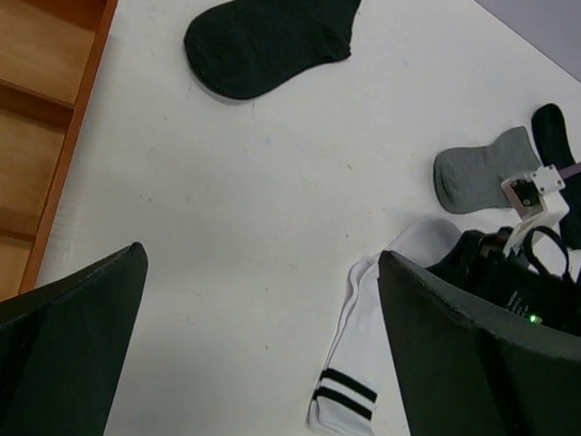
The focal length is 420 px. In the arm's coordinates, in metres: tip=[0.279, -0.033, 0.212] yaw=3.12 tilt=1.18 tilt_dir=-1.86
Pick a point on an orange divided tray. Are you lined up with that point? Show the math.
Orange divided tray: pixel (24, 28)
Spot straight below the gripper: (126, 278)
Error right in the image ≈ -0.090 m
Error up in the image ≈ 0.174 m
Image right, in the arm's axes = (cos(yaw), sin(yaw)) = (cos(3.12), sin(3.12)) = (-1.000, 0.022)
Image up, in the arm's axes = (-sin(yaw), cos(yaw)) = (-0.022, -1.000)
Move = error right × image right + error up × image up = -0.090 × (-1.000, 0.022) + 0.174 × (-0.022, -1.000) = (0.086, -0.176) m
New position = tip + move = (0.279, -0.033) + (0.086, -0.176) = (0.365, -0.209) m
Distance to move = √(0.086² + (-0.176)²) = 0.196 m
Lined up (within 0.02 m)? 0.196 ≥ 0.02, so no
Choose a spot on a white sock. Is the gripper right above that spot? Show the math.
White sock: pixel (348, 386)
Spot straight below the gripper: (126, 278)
Error right in the image ≈ 0.222 m
Error up in the image ≈ -0.097 m
Image right, in the arm's axes = (cos(yaw), sin(yaw)) = (cos(3.12), sin(3.12)) = (-1.000, 0.022)
Image up, in the arm's axes = (-sin(yaw), cos(yaw)) = (-0.022, -1.000)
Move = error right × image right + error up × image up = 0.222 × (-1.000, 0.022) + (-0.097) × (-0.022, -1.000) = (-0.220, 0.102) m
New position = tip + move = (0.279, -0.033) + (-0.220, 0.102) = (0.059, 0.069) m
Distance to move = √((-0.220)² + 0.102²) = 0.242 m
Lined up (within 0.02 m)? 0.242 ≥ 0.02, so no
